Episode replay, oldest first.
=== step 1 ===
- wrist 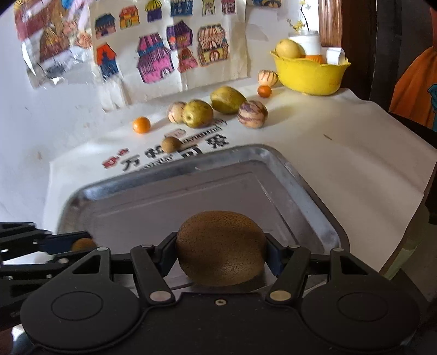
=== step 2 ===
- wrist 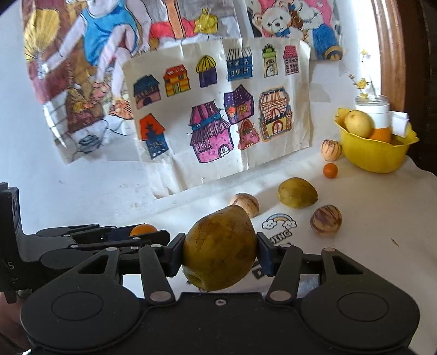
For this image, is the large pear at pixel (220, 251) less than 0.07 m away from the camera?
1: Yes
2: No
2: No

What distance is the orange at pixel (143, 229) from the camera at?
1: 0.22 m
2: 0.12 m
1: 0.22 m

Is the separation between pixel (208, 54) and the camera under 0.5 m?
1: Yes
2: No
1: Yes

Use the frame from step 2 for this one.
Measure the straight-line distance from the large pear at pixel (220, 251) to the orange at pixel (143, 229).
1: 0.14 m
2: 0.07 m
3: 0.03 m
1: 0.14 m

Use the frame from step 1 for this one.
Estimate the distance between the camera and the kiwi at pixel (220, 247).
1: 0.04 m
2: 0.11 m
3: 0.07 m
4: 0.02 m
2: 0.11 m

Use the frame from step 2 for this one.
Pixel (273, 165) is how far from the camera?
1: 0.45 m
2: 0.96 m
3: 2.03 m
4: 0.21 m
1: 0.45 m

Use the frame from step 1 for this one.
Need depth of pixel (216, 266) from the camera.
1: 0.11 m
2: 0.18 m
1: 0.11 m

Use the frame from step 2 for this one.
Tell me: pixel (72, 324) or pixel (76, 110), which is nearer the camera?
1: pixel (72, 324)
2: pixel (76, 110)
1: pixel (72, 324)

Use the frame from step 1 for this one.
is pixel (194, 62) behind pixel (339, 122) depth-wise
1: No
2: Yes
2: Yes

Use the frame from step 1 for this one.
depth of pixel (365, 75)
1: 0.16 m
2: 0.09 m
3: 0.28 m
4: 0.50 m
4: 0.50 m

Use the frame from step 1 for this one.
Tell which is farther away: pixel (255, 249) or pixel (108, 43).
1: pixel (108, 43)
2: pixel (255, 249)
1: pixel (108, 43)

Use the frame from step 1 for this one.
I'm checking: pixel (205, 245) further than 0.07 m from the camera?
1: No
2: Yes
2: Yes

